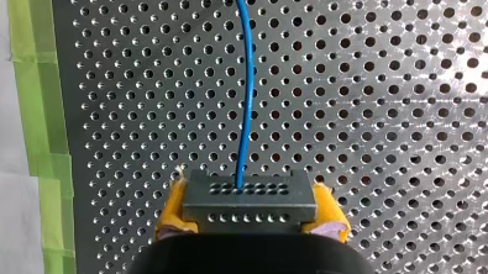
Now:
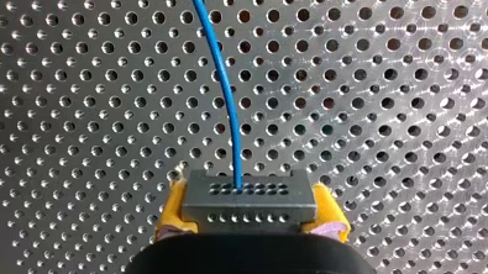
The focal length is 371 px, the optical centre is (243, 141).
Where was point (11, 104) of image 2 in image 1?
[115, 196]
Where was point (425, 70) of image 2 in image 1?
[442, 179]
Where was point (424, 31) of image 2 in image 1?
[439, 150]
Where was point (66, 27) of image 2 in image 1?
[163, 141]
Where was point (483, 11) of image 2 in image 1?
[486, 136]
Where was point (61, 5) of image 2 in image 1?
[160, 126]
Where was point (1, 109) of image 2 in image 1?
[107, 199]
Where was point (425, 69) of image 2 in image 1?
[442, 178]
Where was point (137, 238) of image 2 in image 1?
out of view
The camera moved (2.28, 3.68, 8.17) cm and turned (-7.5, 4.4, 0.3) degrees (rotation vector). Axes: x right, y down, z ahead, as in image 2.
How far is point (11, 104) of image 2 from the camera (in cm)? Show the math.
Same point in image 1: (115, 196)
Lens distortion: small
Without the rotation = (115, 196) rotated by (7.5, -4.4, -0.3) degrees = (84, 149)
Shift in x = 84 - 11 = 73 px
Pixels from centre = 84 - 243 = -159 px
Depth = (focal length · move right - pixels from centre · move ahead) / shift = (371 · 2.28 - (-159) · 8.17) / 73 = (845.88 - (-1299.03)) / 73 = 2144.91 / 73 = 29.4 cm
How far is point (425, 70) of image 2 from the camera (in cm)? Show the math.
Same point in image 1: (442, 179)
Lens distortion: small
Without the rotation = (442, 179) rotated by (7.5, -4.4, -0.3) degrees = (406, 129)
Shift in y = 129 - 70 = 59 px
Pixels from centre = 129 - 141 = -12 px
Depth = (focal length · move down - pixels from centre · move ahead) / shift = (371 · 3.68 - (-12) · 8.17) / 59 = (1365.28 - (-98.04)) / 59 = 1463.32 / 59 = 24.8 cm
